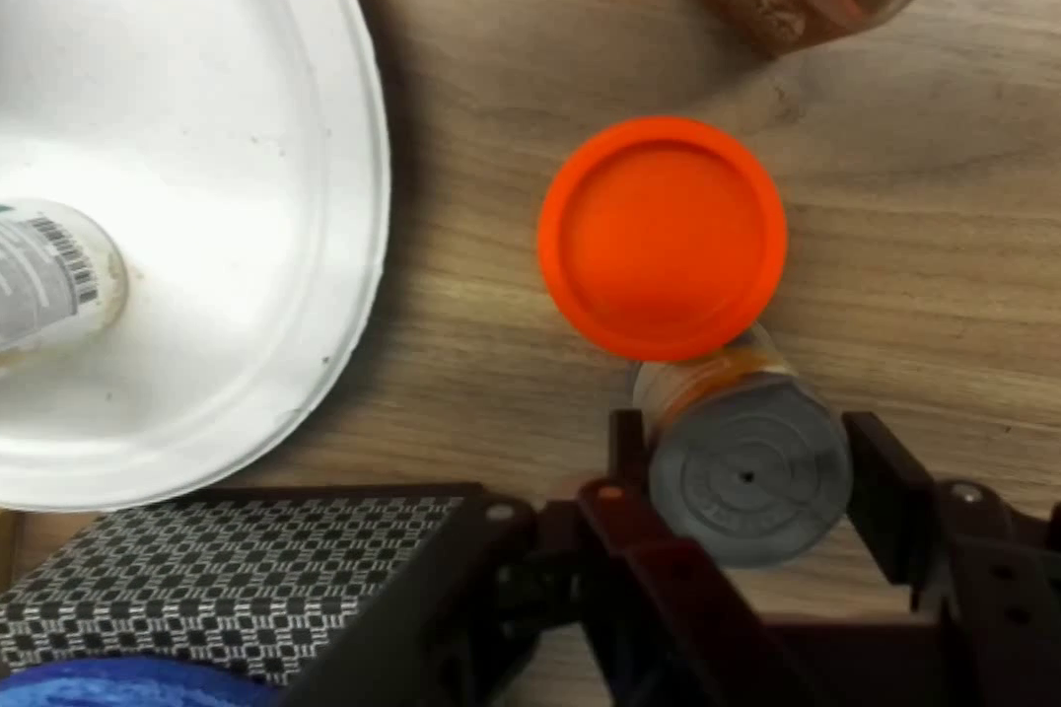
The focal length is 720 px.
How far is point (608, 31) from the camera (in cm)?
18.5
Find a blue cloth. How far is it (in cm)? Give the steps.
Position in the image: (54, 678)
Edges: (3, 681), (249, 681)
Size in pixels = 249 - 3 = 246 px
Real size ≈ 5.6 cm
Distance from the camera = focal length * real size / size in pixels = 720 * 5.6 / 246 = 16.4 cm
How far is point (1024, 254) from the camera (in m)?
0.202
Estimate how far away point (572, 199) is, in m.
0.148
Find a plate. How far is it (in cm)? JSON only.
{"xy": [181, 116], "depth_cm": 19.2}
